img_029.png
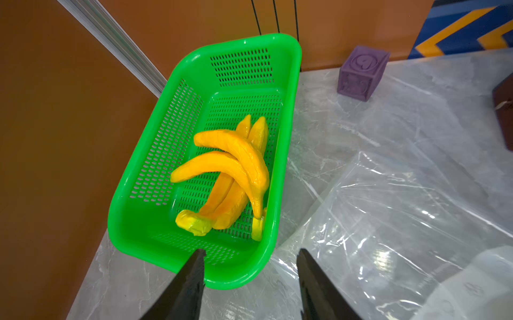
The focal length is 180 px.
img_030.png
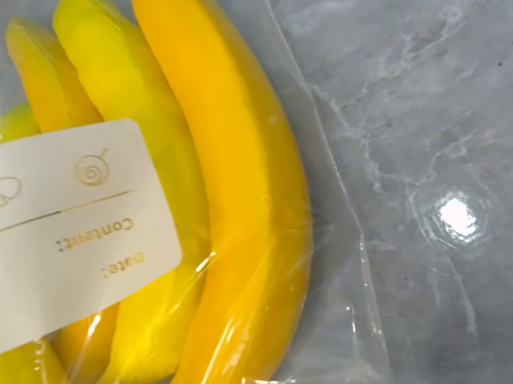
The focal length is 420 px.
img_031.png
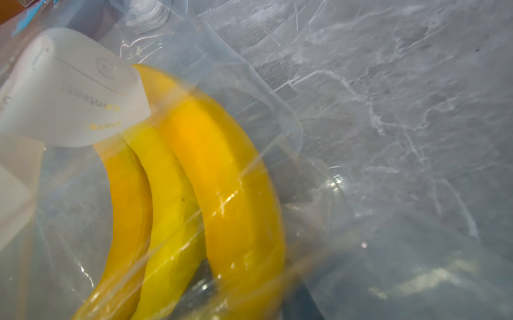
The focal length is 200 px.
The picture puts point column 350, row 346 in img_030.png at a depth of 15.4 cm.
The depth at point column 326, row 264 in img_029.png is 24.6 cm.
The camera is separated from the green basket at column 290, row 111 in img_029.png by 24.8 cm.
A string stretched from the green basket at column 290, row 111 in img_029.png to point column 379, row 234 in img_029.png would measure 19.7 cm.
